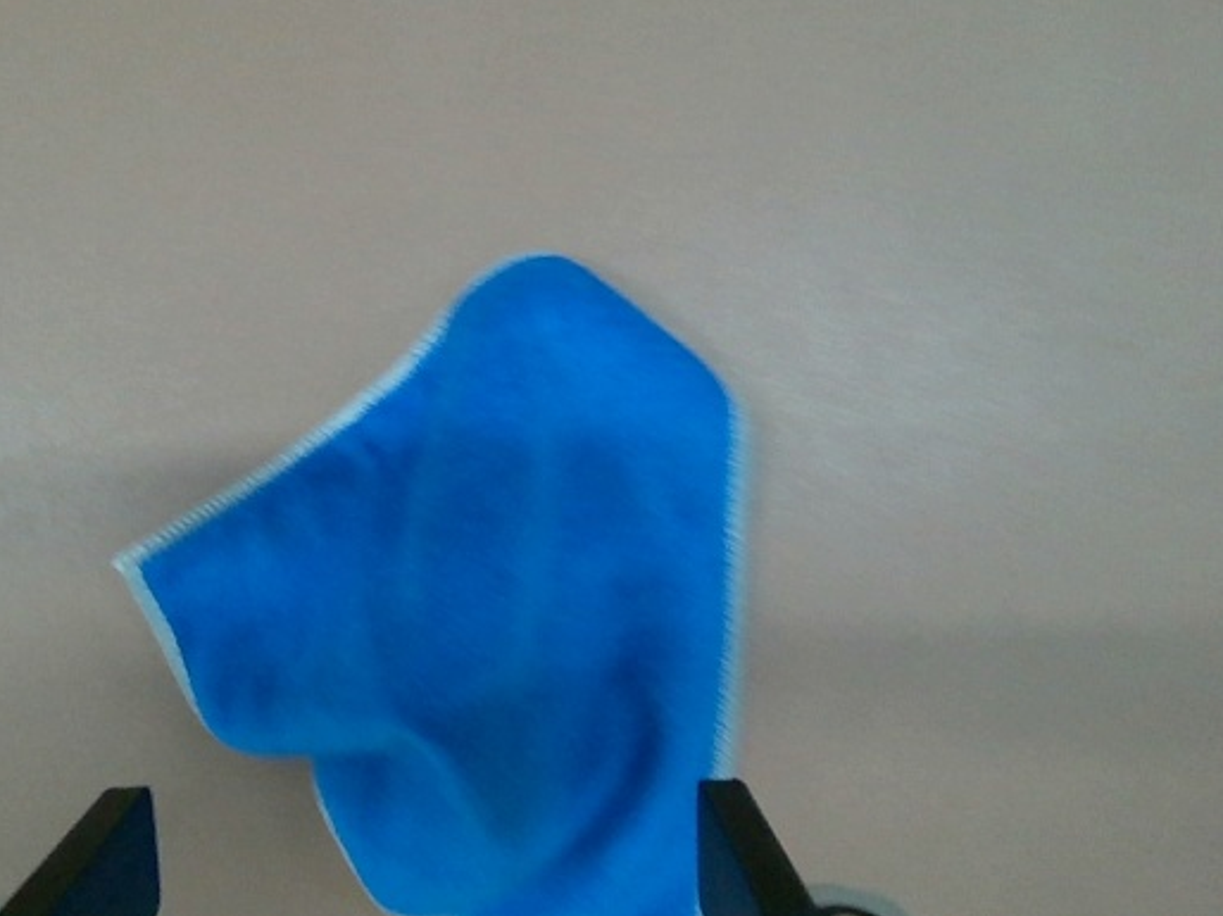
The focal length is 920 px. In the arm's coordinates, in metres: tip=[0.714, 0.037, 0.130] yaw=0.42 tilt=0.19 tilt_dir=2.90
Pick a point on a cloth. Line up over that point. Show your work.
Cloth: pixel (467, 600)
Where the gripper would land: (509, 654)
Gap right in the image ≈ -0.012 m
Gap up in the image ≈ 0.016 m
Image right, in the arm's axes = (cos(yaw), sin(yaw)) = (cos(0.42), sin(0.42)) = (0.913, 0.408)
Image up, in the arm's axes = (-sin(yaw), cos(yaw)) = (-0.408, 0.913)
Move = gap right × image right + gap up × image up = -0.012 × (0.913, 0.408) + 0.016 × (-0.408, 0.913) = (-0.017, 0.010) m
Target = tip + move = (0.714, 0.037) + (-0.017, 0.010) = (0.697, 0.047) m
Length of the move = √((-0.017)² + 0.010²) = 0.01972 m
Lined up to begin with (within 0.02 m)? 0.01972 < 0.02, so yes
